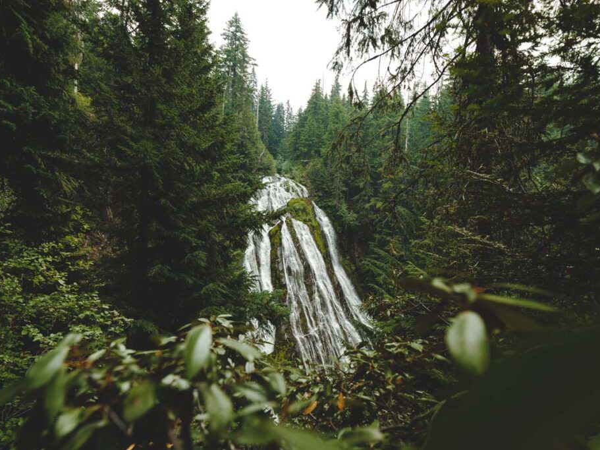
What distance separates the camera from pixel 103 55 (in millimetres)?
5550

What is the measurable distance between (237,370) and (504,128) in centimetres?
326

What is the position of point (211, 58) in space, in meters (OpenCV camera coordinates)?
(-2.56, -4.81, 8.08)

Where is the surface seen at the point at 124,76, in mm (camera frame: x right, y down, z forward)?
(-3713, -3157, 5913)

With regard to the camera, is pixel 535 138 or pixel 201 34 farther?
pixel 201 34

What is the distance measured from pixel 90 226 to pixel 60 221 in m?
1.32

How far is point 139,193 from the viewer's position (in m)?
5.62

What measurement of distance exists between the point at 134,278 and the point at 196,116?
3852 mm

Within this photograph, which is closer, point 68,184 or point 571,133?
point 571,133

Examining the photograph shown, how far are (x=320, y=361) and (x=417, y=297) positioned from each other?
413 inches

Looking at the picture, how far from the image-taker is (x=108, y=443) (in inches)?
19.6

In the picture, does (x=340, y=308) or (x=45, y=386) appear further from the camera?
(x=340, y=308)

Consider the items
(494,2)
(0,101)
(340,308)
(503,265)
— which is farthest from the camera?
(340,308)

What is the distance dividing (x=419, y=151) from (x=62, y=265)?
667 centimetres

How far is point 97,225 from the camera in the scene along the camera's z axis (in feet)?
19.9

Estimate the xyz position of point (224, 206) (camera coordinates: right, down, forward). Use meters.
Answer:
(-1.73, -0.43, 6.42)

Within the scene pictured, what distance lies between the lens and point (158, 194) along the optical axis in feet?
18.6

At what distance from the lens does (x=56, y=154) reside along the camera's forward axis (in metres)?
5.40

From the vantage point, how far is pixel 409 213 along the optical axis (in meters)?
17.5

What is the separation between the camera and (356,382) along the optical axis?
140 cm

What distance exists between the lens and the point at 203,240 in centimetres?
618

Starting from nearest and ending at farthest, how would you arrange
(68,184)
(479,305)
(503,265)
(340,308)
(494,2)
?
(479,305)
(494,2)
(503,265)
(68,184)
(340,308)

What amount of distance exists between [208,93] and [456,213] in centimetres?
702
